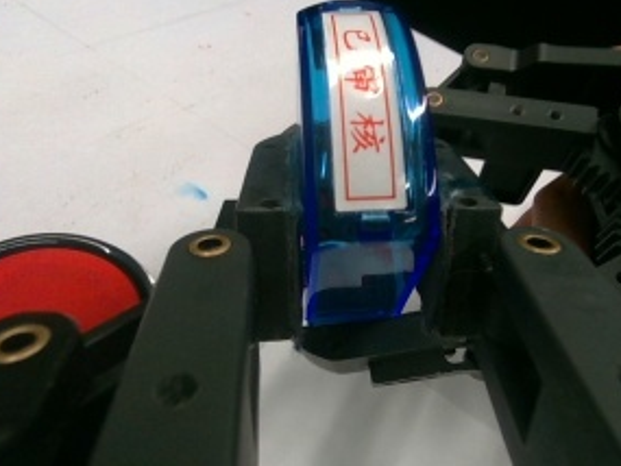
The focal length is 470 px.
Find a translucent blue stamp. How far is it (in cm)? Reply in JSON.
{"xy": [371, 199], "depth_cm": 8.8}
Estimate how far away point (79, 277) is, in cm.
15.6
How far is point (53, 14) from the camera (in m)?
0.28
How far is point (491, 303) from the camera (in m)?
0.08
